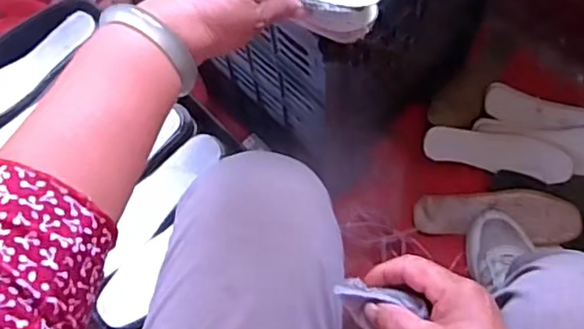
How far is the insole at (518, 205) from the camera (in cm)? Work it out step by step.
Edge pixels: (413, 206), (583, 222)
Actual size ≈ 24.9 cm
Size in the image = √((583 − 413)² + (222 − 206)²) = 171 px
Focal length ≈ 590 px
Distance = focal length × actual size / size in the image = 590 × 24.9 / 171 = 85.9 cm
